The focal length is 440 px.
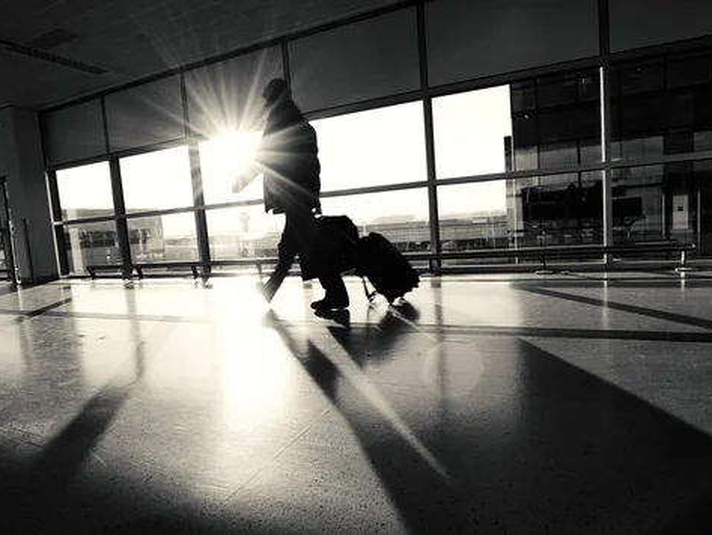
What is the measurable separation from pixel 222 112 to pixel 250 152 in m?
4.82

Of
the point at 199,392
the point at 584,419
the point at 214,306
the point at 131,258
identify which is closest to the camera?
the point at 584,419

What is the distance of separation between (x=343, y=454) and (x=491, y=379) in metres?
0.97

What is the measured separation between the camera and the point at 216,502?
139cm

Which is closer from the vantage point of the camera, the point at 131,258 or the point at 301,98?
the point at 301,98

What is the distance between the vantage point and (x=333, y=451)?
1640mm

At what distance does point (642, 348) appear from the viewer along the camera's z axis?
2.52 m

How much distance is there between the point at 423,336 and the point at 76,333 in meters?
3.33

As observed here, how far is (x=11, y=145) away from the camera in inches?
423

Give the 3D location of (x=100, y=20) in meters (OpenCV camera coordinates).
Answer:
(-3.77, -3.65, 6.71)

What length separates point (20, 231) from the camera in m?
11.0

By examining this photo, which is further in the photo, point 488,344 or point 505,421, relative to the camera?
point 488,344

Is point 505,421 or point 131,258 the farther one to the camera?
point 131,258

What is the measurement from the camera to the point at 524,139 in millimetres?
17000

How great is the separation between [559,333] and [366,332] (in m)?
1.39

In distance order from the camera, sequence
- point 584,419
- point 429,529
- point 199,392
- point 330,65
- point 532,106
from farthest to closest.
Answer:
point 532,106 > point 330,65 > point 199,392 > point 584,419 > point 429,529

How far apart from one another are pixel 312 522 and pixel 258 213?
7.60 meters

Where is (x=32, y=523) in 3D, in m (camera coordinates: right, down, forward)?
(-0.97, 0.77, 1.37)

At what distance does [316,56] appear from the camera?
7.46 meters

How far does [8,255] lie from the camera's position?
11.3m

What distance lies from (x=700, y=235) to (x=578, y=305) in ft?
27.2

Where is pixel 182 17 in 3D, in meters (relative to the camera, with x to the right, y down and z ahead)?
(-2.57, -3.73, 6.72)

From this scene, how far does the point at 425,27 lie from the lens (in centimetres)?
662
